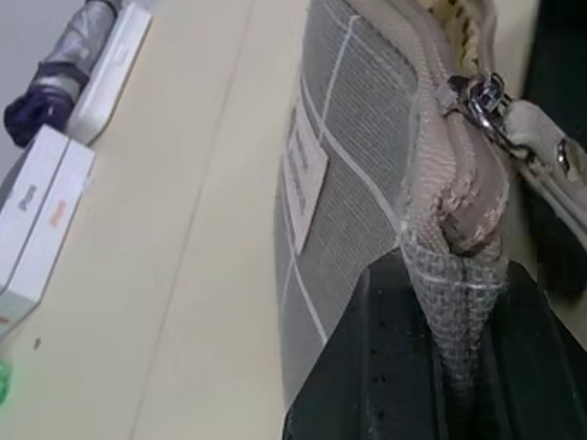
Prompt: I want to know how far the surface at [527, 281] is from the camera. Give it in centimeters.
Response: 7.7cm

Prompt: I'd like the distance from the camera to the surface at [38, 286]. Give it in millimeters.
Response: 531mm

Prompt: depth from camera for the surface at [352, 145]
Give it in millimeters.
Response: 133mm

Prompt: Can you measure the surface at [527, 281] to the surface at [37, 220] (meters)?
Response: 0.531m

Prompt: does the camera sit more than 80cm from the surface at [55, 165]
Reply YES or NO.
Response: NO

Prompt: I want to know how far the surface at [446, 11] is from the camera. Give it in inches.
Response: 5.2in

